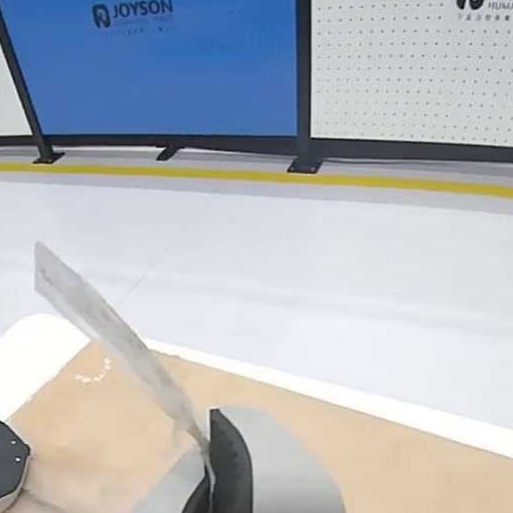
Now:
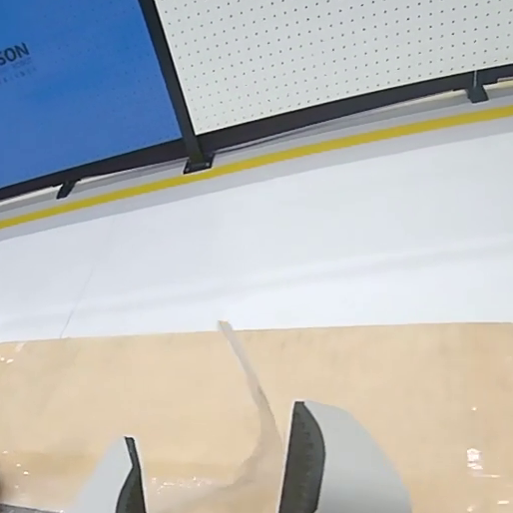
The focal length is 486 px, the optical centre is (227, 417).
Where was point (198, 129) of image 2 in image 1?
[314, 132]
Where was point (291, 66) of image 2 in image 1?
[424, 97]
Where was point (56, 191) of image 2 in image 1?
[158, 152]
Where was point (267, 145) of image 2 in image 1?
[375, 166]
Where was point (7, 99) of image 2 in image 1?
[137, 49]
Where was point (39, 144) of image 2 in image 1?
[154, 101]
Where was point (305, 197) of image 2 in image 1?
[398, 230]
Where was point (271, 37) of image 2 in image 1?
[413, 63]
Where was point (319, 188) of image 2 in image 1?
[414, 225]
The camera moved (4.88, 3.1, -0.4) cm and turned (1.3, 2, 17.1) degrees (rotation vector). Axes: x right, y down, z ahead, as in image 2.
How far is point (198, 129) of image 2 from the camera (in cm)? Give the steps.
Match in image 1: (314, 132)
Lens distortion: too large to triangulate
Depth by eye ≈ 217.8 cm
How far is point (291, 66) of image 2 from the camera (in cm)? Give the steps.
Match in image 1: (424, 97)
Lens distortion: too large to triangulate
Depth by eye ≈ 190.6 cm
